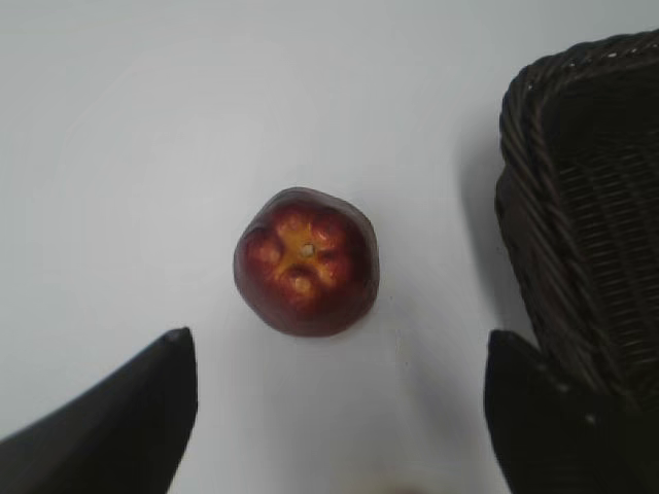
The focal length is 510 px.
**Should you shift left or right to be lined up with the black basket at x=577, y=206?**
right

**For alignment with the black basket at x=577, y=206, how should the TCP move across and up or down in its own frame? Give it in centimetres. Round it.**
right 15, down 3

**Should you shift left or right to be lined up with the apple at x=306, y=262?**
left

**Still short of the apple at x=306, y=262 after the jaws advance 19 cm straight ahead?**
no

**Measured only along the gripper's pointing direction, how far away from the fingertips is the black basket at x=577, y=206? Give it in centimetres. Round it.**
20

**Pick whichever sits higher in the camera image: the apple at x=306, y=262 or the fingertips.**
the apple at x=306, y=262

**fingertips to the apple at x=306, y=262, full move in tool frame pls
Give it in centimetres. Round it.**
left 1, down 2, forward 10

